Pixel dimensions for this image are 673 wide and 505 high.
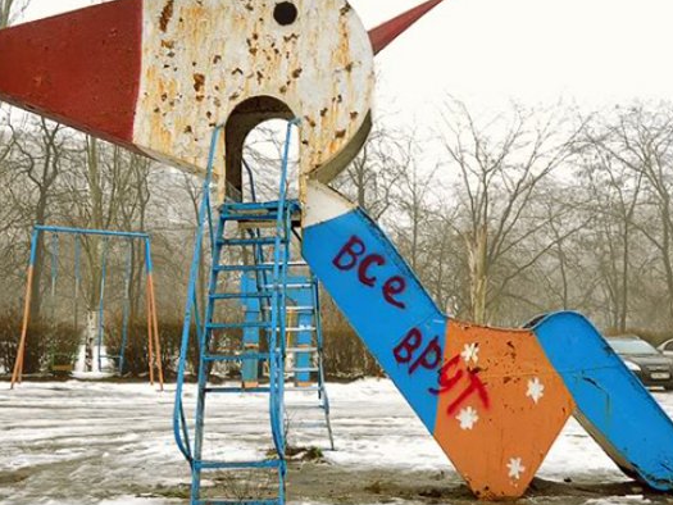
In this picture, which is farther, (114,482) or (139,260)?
(139,260)

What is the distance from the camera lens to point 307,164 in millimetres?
5044

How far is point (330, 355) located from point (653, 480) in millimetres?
13467

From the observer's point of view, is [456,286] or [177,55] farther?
[456,286]

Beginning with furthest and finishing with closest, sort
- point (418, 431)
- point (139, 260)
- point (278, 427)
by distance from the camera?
point (139, 260)
point (418, 431)
point (278, 427)

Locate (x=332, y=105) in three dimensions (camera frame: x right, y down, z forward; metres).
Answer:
(-0.03, -1.04, 5.02)

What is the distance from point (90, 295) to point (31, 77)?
1775 centimetres

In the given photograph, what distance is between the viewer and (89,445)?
793cm

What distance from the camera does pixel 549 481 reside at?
5.92 metres

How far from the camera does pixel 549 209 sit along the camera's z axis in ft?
107

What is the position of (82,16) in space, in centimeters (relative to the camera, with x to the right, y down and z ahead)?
(-181, -169, 512)

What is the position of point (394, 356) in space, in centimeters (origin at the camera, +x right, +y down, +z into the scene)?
(42, 75, 505)

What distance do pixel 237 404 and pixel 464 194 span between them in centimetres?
2129

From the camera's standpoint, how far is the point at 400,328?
5.08 m

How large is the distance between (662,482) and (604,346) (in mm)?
1124

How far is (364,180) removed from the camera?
26279 millimetres

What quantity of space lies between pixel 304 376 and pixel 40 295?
21.1 meters

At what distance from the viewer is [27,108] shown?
5134 millimetres

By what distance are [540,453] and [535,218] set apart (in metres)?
28.8

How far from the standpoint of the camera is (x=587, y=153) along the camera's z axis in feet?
106

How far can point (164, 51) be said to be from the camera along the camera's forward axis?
5.09m

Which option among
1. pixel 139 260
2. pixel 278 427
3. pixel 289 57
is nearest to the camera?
pixel 278 427

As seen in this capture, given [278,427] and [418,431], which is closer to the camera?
[278,427]
